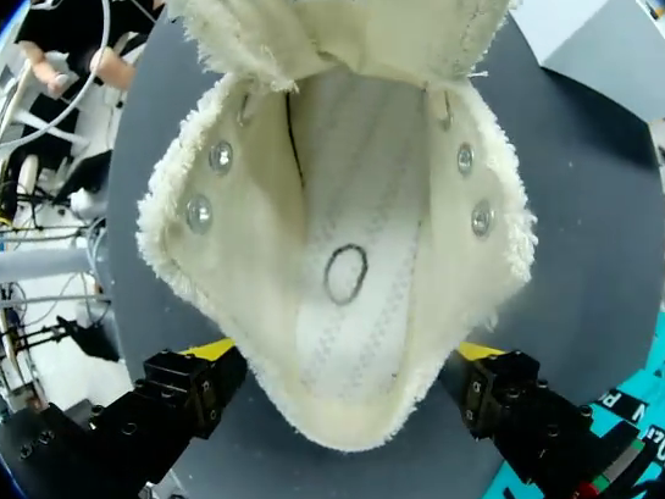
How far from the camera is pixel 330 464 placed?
15.5 cm

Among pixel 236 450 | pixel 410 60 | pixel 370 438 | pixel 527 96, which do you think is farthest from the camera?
pixel 236 450

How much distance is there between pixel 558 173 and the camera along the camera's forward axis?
0.14m

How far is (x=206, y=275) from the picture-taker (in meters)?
0.07

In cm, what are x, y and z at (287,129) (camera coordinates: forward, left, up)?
(13.7, 2.6, 6.9)

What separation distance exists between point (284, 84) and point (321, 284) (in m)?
0.10

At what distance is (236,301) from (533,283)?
0.18m

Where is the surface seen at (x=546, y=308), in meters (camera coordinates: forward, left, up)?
(0.139, -0.157, -0.044)

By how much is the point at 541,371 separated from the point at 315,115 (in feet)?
0.83

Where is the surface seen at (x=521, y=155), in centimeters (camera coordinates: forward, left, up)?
(13.8, -13.3, 6.7)

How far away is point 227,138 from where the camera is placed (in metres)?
0.07

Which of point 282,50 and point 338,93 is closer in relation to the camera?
point 282,50

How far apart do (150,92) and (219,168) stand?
19.9 cm

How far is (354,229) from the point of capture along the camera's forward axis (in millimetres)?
140

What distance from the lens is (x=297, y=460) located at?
157 millimetres

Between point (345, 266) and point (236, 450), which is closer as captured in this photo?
point (345, 266)

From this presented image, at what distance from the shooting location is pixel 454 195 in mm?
72

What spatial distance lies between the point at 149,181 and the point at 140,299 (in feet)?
0.30

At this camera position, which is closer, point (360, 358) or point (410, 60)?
point (410, 60)

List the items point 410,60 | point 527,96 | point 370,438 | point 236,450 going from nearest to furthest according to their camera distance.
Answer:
1. point 410,60
2. point 370,438
3. point 527,96
4. point 236,450

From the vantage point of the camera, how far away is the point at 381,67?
0.244 ft

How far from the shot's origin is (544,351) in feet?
0.46

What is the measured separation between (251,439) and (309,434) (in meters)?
0.09
